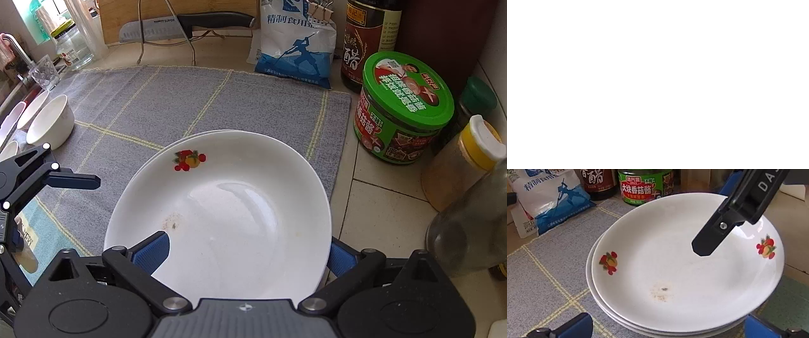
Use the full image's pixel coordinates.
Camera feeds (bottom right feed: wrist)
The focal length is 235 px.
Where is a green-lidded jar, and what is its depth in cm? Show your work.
Position in the image: (645, 174)
Endpoints: (618, 179), (673, 170)
Span in pixels = √((673 - 618)² + (179 - 170)²) = 56 px
True span ≈ 9.1 cm
Distance = focal length × true span / span in pixels = 235 × 9.1 / 56 = 38.2 cm
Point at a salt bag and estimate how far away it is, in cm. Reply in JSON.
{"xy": [547, 190], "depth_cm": 33.0}
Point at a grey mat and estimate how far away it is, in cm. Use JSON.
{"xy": [515, 287], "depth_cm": 24.9}
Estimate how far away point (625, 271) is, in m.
0.228
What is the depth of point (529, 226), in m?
0.348
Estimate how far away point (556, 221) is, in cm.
34.6
